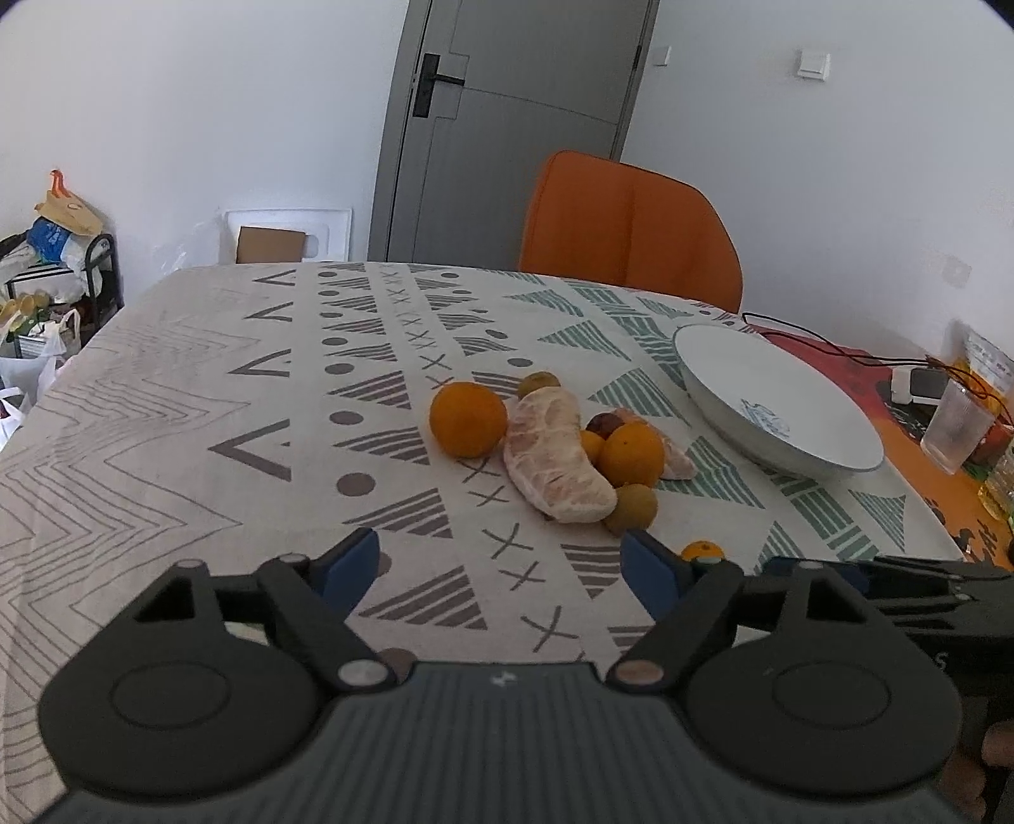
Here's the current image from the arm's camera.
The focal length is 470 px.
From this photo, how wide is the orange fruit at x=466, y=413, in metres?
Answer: 0.040 m
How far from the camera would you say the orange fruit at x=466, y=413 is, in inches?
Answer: 9.2 in
